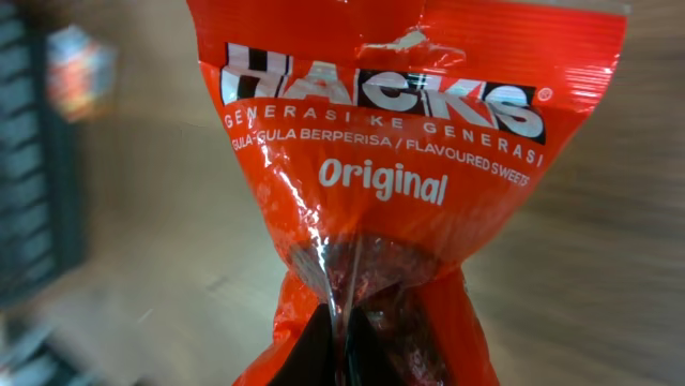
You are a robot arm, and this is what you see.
How far from the camera would you say pixel x=77, y=93 is?
[a] 344 mm [b] 170 mm
Answer: a
Where along the depth axis is pixel x=41, y=23, counting from the camera?
[a] 211 mm [b] 399 mm
Answer: b
How far apart, point to point, are pixel x=77, y=93 and pixel x=41, y=315?
[a] 545 mm [b] 295 mm
Answer: a
For this image, determine the depth of pixel x=404, y=273.
[a] 57 mm [b] 84 mm
Answer: b
Along the viewing direction, how far away is pixel x=265, y=248?
[a] 173 mm [b] 272 mm
Answer: b
Would you say pixel x=237, y=346 sits under 550 mm away from the camera?
[a] Yes [b] No
Answer: a
How much distance separates the camera from pixel x=41, y=315?
[a] 303 mm [b] 652 mm
Answer: b
Distance of pixel x=182, y=256 from the lens?
[a] 748 mm [b] 341 mm
Answer: b
